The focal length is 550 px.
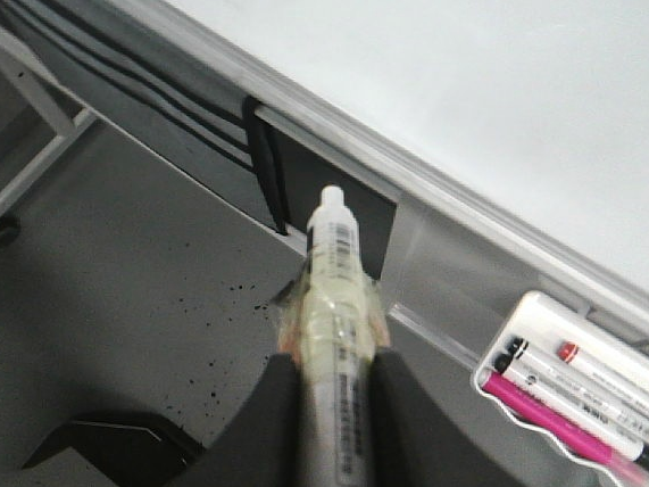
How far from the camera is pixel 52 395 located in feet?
3.433

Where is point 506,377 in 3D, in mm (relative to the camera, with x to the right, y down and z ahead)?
(126, 93, 386)

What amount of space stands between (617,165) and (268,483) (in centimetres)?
21.2

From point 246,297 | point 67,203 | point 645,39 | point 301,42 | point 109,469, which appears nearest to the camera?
point 645,39

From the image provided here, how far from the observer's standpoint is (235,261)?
44.16 inches

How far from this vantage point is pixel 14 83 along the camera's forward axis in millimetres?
956

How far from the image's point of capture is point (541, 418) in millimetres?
375

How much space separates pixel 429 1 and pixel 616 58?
3.10 inches

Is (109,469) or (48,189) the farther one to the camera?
(48,189)

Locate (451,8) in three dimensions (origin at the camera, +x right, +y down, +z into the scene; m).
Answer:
(0.053, -0.098, 0.233)

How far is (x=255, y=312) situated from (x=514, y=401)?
0.755 metres

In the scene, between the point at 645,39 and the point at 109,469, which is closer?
the point at 645,39

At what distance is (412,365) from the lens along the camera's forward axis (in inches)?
41.07

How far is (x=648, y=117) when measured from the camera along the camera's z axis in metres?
0.213

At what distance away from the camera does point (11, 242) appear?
3.783 ft

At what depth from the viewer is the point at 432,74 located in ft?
0.826

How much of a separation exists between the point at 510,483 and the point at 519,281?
353mm

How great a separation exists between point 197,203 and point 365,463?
43.76 inches

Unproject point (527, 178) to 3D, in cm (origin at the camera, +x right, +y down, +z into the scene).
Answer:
(9.3, -3.0, 25.2)

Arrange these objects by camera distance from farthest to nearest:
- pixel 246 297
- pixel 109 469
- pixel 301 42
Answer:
pixel 246 297, pixel 109 469, pixel 301 42

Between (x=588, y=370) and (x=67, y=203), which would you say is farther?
(x=67, y=203)

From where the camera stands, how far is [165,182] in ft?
3.874

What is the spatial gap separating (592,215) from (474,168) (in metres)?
0.056
